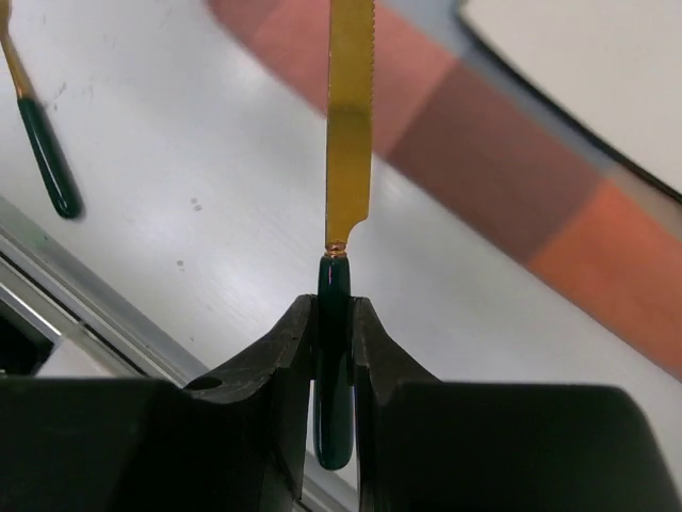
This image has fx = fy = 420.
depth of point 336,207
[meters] The depth is 0.138 m.
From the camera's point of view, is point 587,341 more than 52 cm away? No.
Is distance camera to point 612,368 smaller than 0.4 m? Yes.
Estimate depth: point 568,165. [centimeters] It's 23.1 cm away.
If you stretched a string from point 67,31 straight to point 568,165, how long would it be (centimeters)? It comes to 32.1 cm.
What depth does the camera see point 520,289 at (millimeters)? Somewhere near 256 mm.
